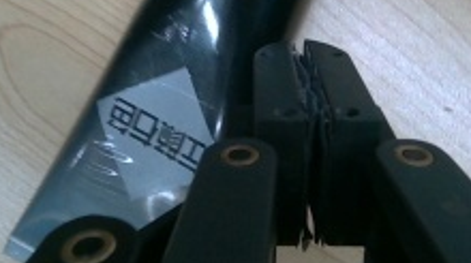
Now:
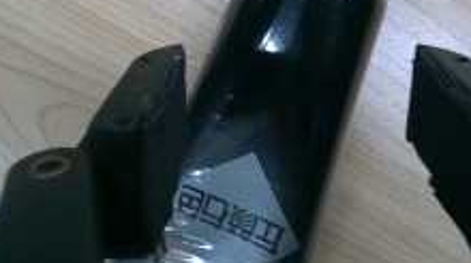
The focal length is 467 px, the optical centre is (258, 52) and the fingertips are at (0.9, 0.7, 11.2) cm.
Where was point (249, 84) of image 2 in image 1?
[187, 0]
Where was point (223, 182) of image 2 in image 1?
[155, 97]
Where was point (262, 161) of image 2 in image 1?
[193, 77]
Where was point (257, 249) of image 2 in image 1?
[182, 168]
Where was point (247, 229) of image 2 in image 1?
[174, 148]
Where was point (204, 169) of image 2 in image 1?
[137, 83]
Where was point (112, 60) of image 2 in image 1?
out of view
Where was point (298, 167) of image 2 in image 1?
[230, 86]
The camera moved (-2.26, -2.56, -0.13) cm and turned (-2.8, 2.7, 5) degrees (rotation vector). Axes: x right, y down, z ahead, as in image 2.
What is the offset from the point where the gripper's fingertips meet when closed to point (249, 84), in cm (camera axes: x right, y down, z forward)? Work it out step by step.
Same point in image 1: (187, 0)
Lens distortion: small
Without the rotation = (187, 0) rotated by (2.8, -2.7, -5) degrees = (158, -16)
Parallax in y = -16 − 84 = -100 px
Pixels from centre = -16 − 52 = -68 px
Depth = (focal length × move down − pixels from centre × move ahead) / parallax = (467 × (-2.56) − (-68) × (-0.13)) / (-100) = (-1195.52 − 8.84) / (-100) = -1204.36 / (-100) = 12.0 cm
Right of the camera = (x − centre x) × depth / focal length = (249 − 258) × 12.0 / 467 = -0.2 cm
Down from the camera = (y − centre y) × depth / focal length = (84 − 52) × 12.0 / 467 = 0.8 cm
Offset = (right, down, depth) − fingertips = (-0.2, 0.8, 12.0) − (0.9, 0.7, 11.2) = (-1.1, 0.1, 0.8) cm
Between the fingers? maybe
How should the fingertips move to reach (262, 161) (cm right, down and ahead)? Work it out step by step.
Same point in image 1: (193, 77)
Lens distortion: small
Without the rotation = (193, 77) rotated by (2.8, -2.7, -5) degrees = (172, 61)
Parallax in y = 61 − 161 = -100 px
Pixels from centre = 61 − 52 = 9 px
Depth = (focal length × move down − pixels from centre × move ahead) / parallax = (467 × (-2.56) − 9 × (-0.13)) / (-100) = (-1195.52 − (-1.17)) / (-100) = -1194.35 / (-100) = 11.9 cm
Right of the camera = (x − centre x) × depth / focal length = (262 − 258) × 11.9 / 467 = 0.1 cm
Down from the camera = (y − centre y) × depth / focal length = (161 − 52) × 11.9 / 467 = 2.8 cm
Offset = (right, down, depth) − fingertips = (0.1, 2.8, 11.9) − (0.9, 0.7, 11.2) = (-0.8, 2.1, 0.7) cm
Between the fingers? no
